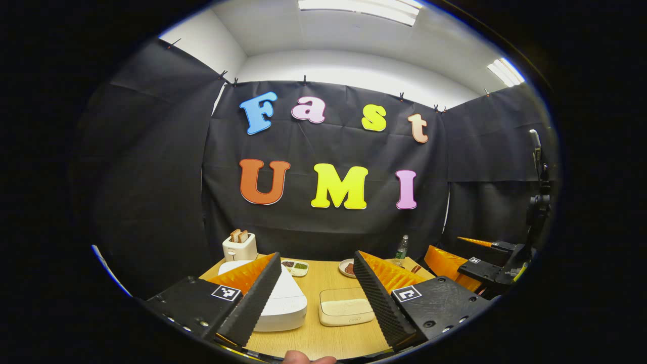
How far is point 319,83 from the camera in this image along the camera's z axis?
92.9cm

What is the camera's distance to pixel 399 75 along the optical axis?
100.6cm

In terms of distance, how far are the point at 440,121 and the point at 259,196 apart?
146.8 cm

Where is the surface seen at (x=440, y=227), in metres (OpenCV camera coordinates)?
(0.791, 0.332, 0.832)

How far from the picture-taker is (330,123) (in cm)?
93.5

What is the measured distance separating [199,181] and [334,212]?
2.778 ft

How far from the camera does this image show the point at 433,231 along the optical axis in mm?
842

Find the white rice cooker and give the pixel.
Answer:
(283, 303)

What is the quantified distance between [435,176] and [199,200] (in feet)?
5.051

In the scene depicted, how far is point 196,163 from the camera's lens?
73.2cm

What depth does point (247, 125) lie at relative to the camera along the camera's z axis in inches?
34.74

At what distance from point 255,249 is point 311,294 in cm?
41.4

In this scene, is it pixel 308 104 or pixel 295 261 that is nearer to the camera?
pixel 295 261

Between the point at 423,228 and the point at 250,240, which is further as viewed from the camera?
the point at 423,228

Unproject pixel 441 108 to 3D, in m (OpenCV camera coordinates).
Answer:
(1.045, -0.756, 0.973)

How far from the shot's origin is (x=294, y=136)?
922 mm

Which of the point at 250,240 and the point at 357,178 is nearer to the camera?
the point at 250,240

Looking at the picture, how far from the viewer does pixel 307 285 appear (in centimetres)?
54.7
